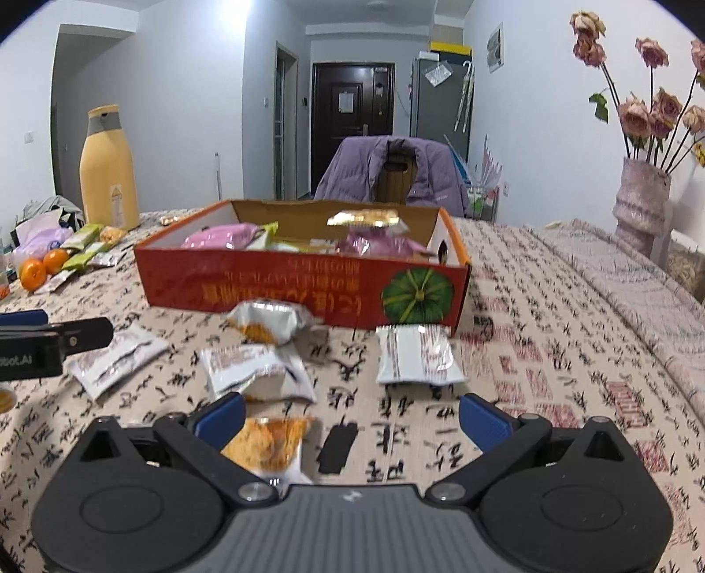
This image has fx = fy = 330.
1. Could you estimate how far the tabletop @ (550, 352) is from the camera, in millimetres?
263 mm
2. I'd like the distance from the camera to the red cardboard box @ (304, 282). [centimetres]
26.8 cm
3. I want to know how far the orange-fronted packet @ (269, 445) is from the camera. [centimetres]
16.1 cm
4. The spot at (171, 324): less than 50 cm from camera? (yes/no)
yes
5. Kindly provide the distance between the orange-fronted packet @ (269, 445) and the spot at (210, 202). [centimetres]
301.6 cm
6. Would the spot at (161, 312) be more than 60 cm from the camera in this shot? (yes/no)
no
